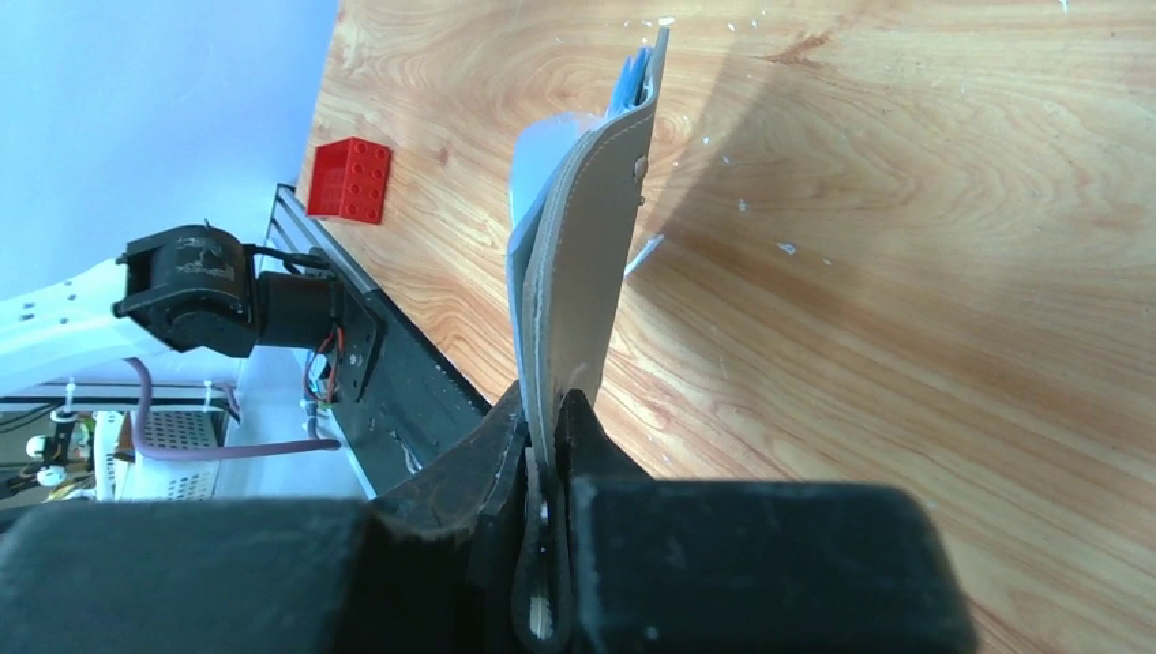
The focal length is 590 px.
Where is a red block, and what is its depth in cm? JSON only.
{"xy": [351, 162], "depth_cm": 45.5}
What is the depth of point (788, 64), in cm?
20.9
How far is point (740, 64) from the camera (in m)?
0.225
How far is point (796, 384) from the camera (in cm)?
19.5
